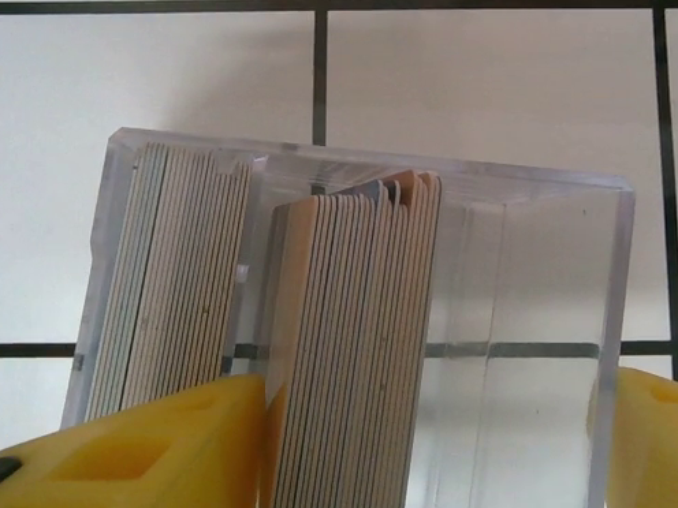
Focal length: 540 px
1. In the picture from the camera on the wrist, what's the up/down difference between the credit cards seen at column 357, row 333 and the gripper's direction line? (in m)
up by 0.016
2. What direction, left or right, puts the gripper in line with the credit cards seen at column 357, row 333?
left
